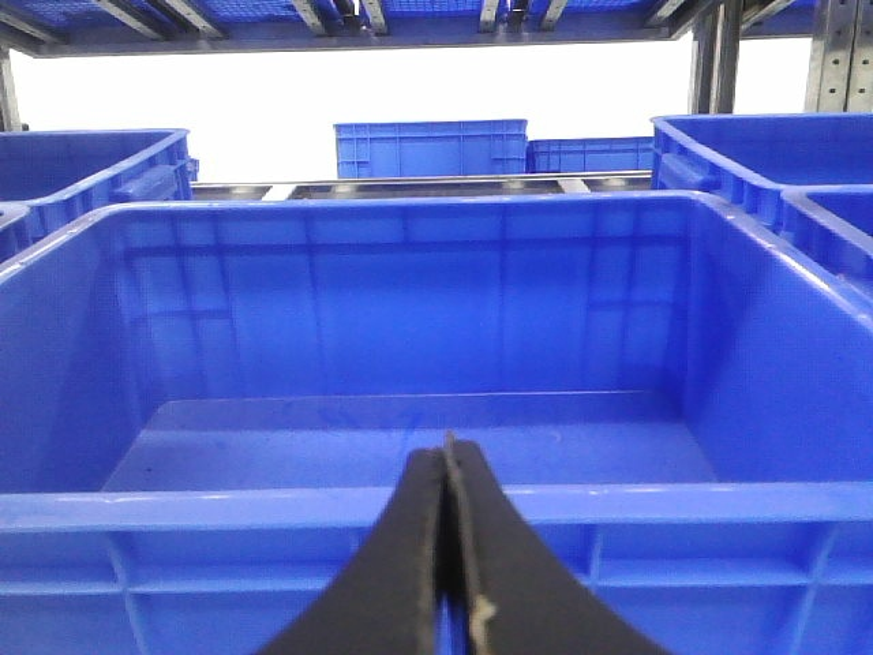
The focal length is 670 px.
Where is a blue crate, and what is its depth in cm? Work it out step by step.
Position in the image: (468, 146)
Edges: (338, 151), (526, 146)
Apparent size = √((526 - 338)² + (151 - 146)²) = 188 px
True size ≈ 41.8 cm
Depth = focal length · true size / apparent size = 670 · 41.8 / 188 = 149.0 cm
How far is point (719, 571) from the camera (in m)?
0.198
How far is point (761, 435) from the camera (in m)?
0.375
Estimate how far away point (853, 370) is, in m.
0.292
